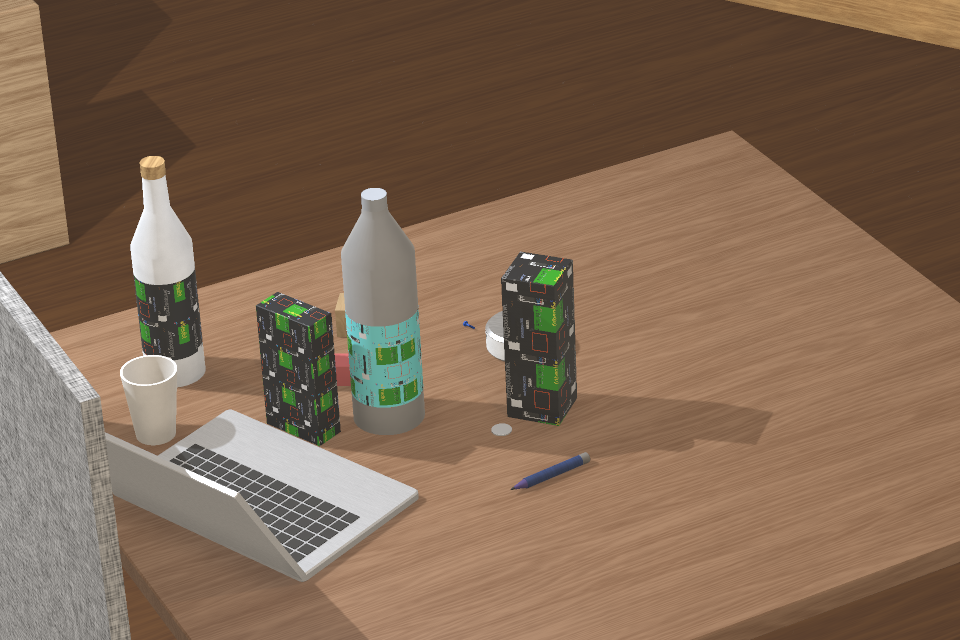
* **lens-to-marker at column 553, row 471 distance:** 3.69 meters
* **the spot at pixel column 303, row 467 range from camera:** 3.71 meters
* **lens-to-laptop at column 276, row 482 distance:** 3.69 meters
* **range to the bottle at column 166, row 279:** 3.82 meters
* **viewer distance to the box at column 539, row 338:** 3.73 meters
* **the spot at pixel column 597, row 298 camera range:** 4.04 meters
* **the spot at pixel column 186, row 490 depth estimate:** 3.48 meters
* **the spot at pixel column 38, row 392 range from camera:** 3.00 meters
